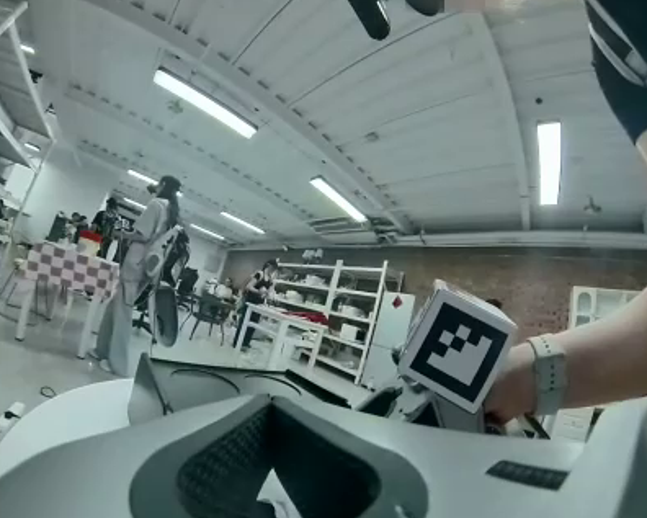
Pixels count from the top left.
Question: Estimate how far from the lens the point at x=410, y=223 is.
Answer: 470.4 cm

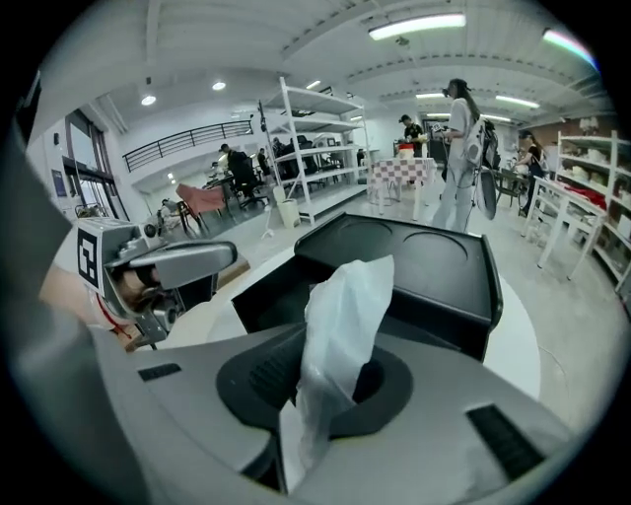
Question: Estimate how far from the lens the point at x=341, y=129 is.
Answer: 253.2 cm

